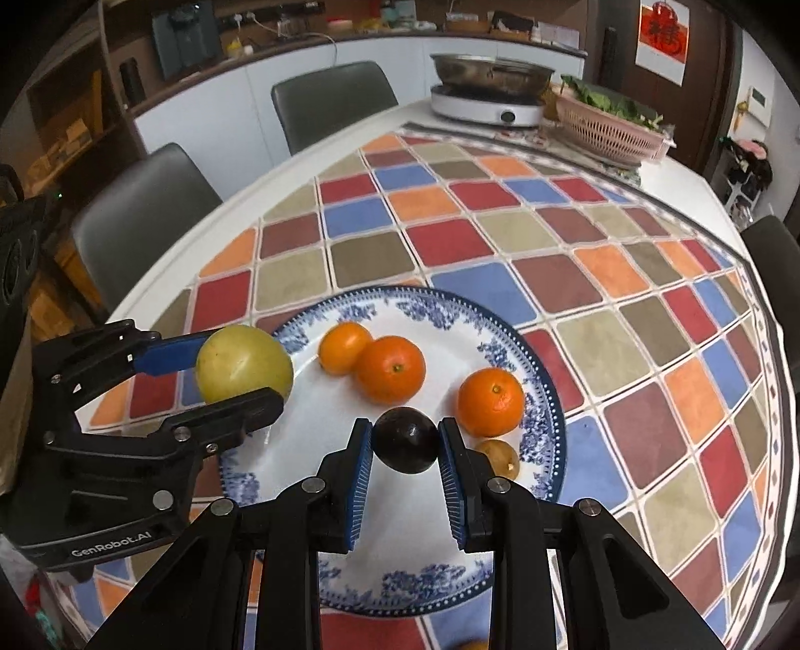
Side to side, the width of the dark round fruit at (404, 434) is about 2.7 centimetres.
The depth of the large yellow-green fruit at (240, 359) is 11.9 centimetres.
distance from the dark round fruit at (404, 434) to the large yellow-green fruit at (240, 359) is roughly 7.5 centimetres
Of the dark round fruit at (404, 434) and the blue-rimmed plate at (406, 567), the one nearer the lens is the dark round fruit.
